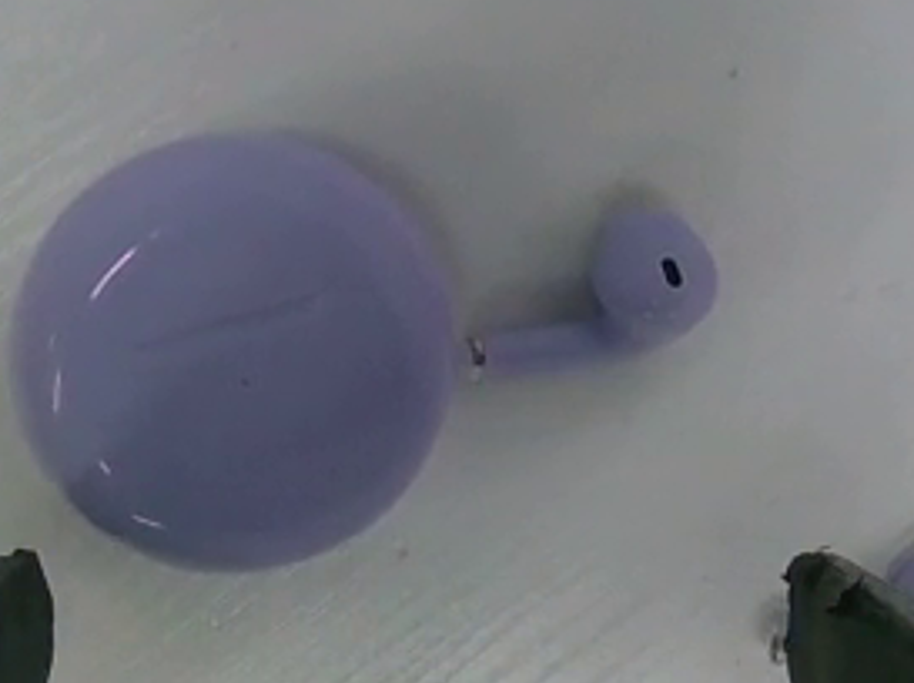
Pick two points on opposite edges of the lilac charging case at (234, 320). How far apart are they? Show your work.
Actual size ~ 4.8 cm
Edges: (234, 135), (234, 567)
Apparent size = 567 - 135 = 432 px
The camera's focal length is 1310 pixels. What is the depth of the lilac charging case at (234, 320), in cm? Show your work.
Distance from the camera = focal length * actual size / apparent size = 1310 * 4.8 / 432 = 14.6 cm
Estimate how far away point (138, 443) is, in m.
0.141
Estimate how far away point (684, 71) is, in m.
0.162
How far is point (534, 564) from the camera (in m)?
0.174
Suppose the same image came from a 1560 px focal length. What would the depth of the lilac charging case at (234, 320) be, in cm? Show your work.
Distance from the camera = focal length * actual size / apparent size = 1560 * 4.8 / 432 = 17.3 cm
